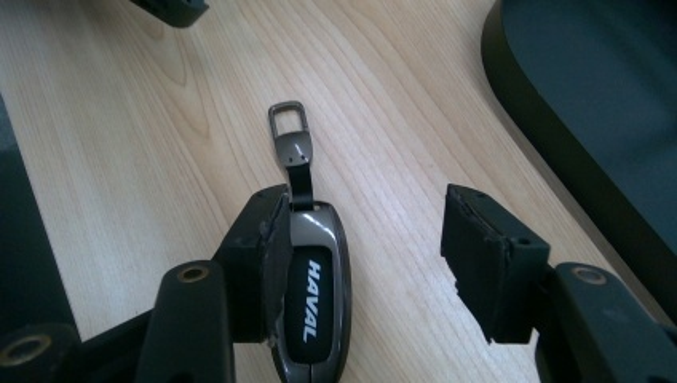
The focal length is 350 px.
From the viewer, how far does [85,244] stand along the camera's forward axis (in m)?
0.186

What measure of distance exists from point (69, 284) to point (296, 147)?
139mm

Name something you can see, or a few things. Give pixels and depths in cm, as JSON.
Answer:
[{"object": "key fob", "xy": [310, 296], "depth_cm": 17.0}]

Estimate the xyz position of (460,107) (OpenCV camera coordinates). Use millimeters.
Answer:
(75, -51, 211)

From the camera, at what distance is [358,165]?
0.657 feet

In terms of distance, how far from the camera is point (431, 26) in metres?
0.228

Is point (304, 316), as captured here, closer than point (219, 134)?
Yes

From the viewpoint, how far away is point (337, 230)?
0.173m

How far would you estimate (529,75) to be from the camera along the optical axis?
0.185 metres

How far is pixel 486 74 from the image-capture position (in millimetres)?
218

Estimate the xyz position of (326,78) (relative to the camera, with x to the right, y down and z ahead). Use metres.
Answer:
(-0.007, -0.070, 0.216)

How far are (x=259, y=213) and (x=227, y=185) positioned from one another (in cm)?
12.0

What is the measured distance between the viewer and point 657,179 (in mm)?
200

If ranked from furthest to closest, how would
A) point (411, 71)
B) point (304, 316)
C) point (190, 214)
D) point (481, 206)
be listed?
point (411, 71) > point (190, 214) > point (304, 316) > point (481, 206)

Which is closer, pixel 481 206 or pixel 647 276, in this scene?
pixel 481 206

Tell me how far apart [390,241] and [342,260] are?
0.107 ft

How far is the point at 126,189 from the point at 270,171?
0.266 feet

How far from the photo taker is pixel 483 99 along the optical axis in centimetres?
21.3
